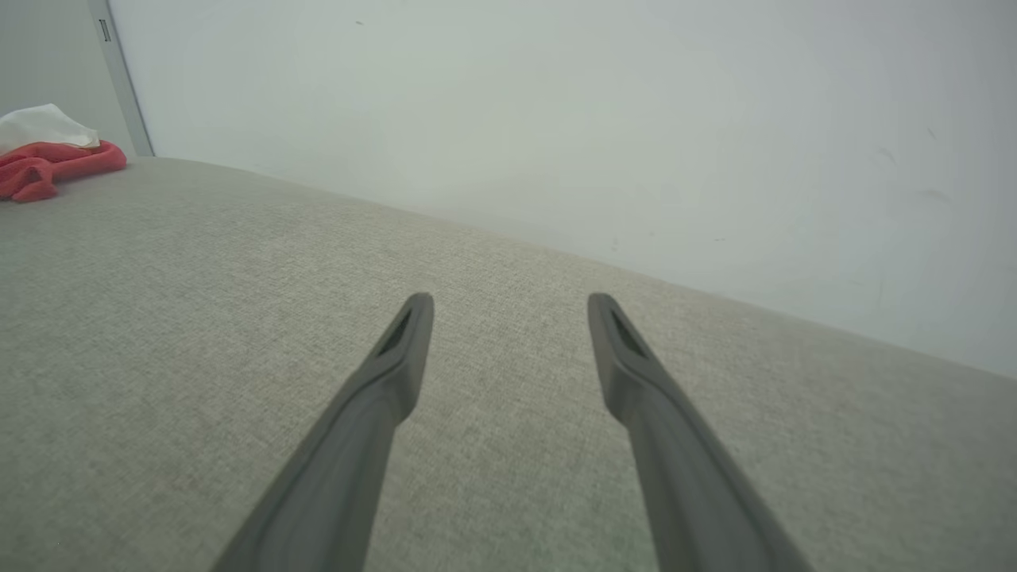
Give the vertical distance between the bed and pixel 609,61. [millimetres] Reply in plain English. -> Pixel 609,61 is 140 mm above the bed.
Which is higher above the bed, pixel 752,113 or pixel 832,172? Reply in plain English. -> Of pixel 752,113 and pixel 832,172, pixel 752,113 is higher.
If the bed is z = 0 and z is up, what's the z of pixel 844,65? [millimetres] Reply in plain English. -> Measured up from the bed, pixel 844,65 is at 160 mm.
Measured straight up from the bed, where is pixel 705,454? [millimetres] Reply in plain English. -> Relative to the bed, the height of pixel 705,454 is 65 mm.
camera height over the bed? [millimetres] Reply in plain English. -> The lens's height over the bed is 116 mm.
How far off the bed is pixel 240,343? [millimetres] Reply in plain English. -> Measured up from the bed, pixel 240,343 is at 0 mm.
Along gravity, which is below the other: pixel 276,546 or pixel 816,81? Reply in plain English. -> Of pixel 276,546 and pixel 816,81, pixel 276,546 is lower.
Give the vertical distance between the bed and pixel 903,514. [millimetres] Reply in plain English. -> Measured up from the bed, pixel 903,514 is at 0 mm.
